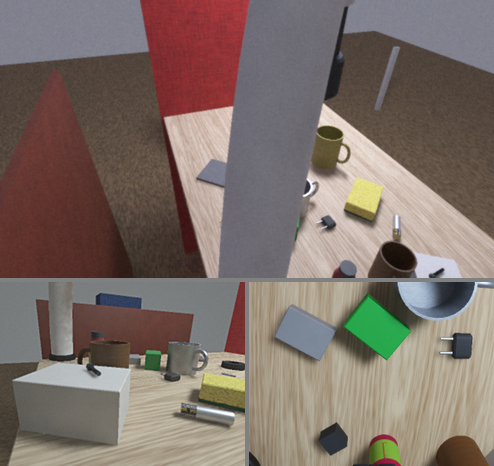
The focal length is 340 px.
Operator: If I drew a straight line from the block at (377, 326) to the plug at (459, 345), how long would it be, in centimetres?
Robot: 11.7 cm
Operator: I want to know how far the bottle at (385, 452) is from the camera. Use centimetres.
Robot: 43.6 cm
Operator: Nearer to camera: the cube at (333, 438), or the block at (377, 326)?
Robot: The block
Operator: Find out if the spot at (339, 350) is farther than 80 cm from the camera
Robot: No
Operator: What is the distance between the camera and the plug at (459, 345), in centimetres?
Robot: 42.9 cm
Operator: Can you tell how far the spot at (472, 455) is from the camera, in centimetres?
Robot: 43.5 cm
